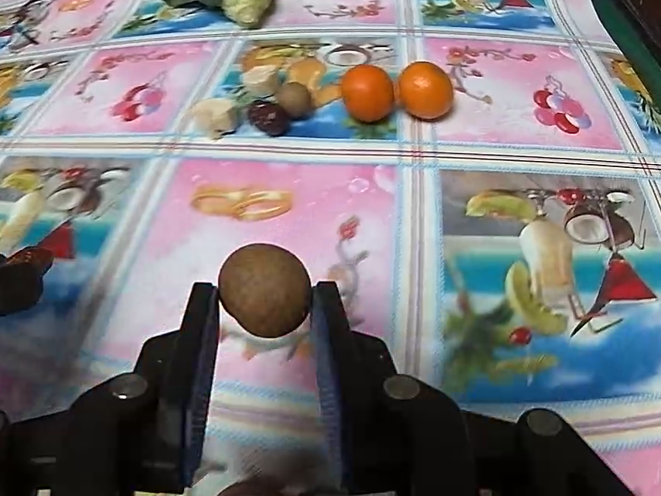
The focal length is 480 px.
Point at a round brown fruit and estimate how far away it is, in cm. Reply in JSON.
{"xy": [264, 299], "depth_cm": 11.0}
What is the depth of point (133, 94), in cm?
32.8
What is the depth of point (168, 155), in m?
0.270
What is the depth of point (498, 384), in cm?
14.5
